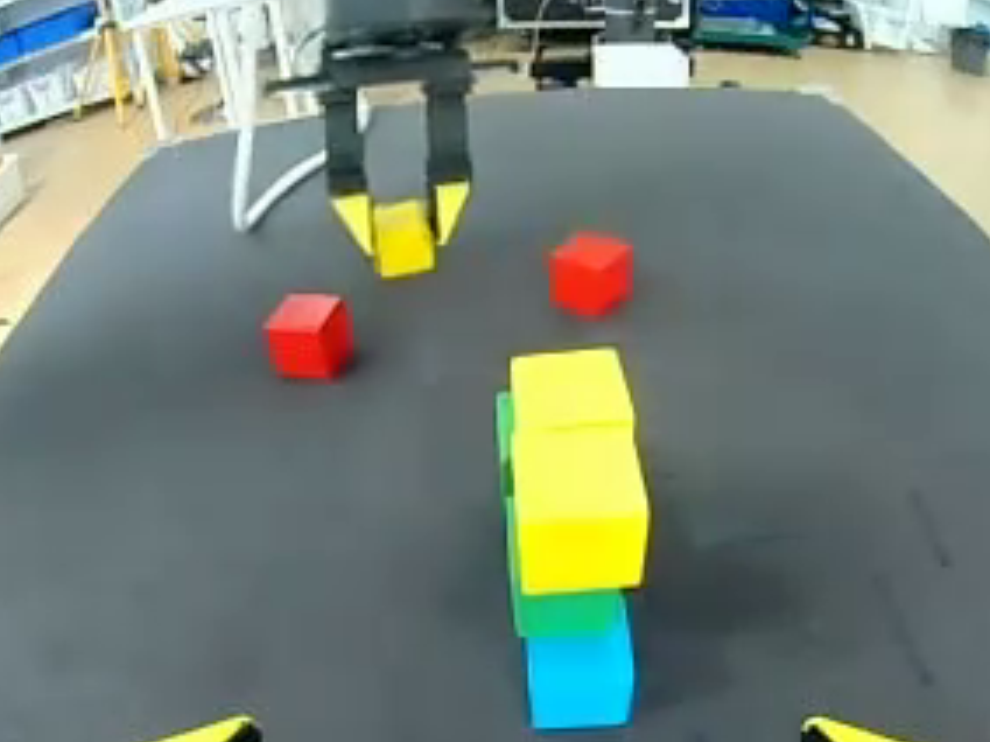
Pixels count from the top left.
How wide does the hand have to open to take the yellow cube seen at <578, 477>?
About 30 millimeters.
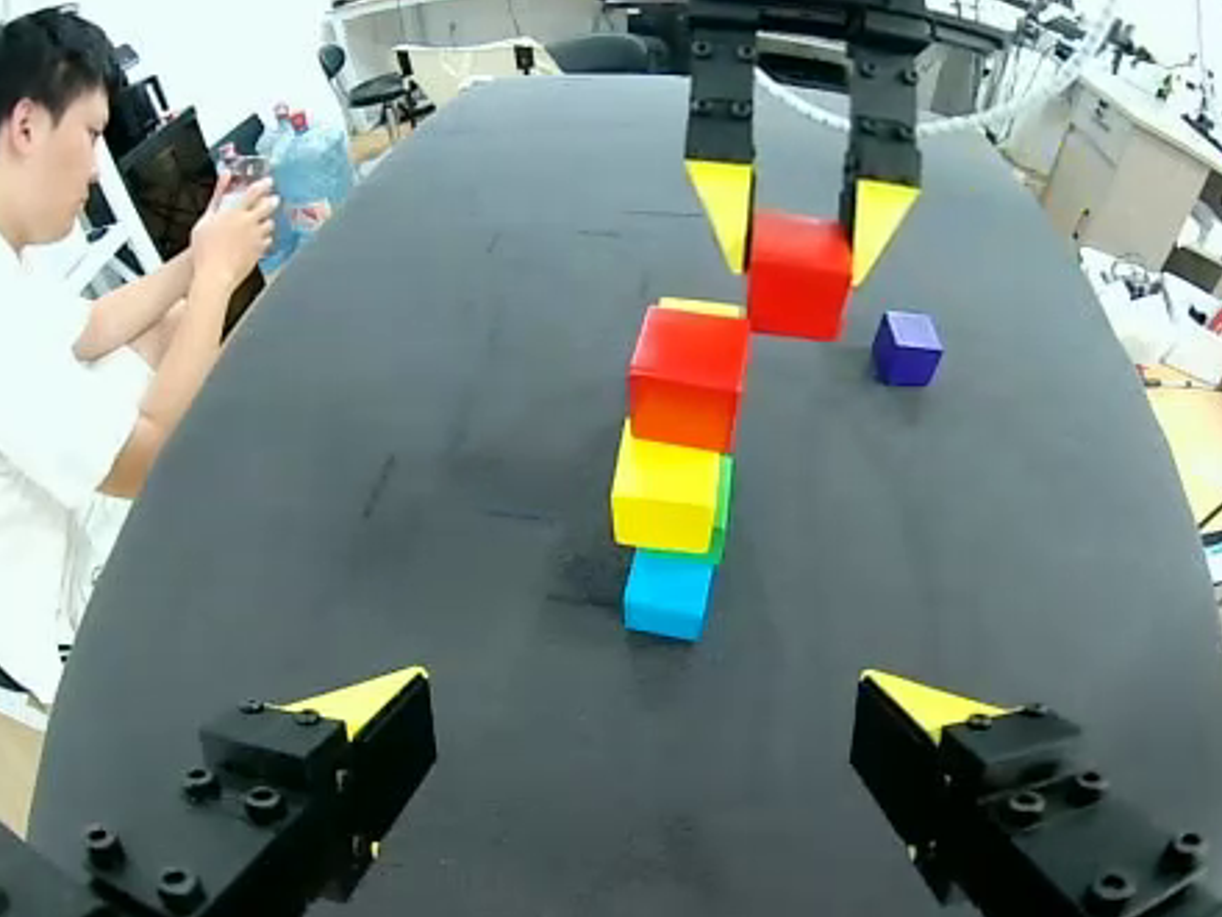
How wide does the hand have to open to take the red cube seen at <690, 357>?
About 31 millimeters.
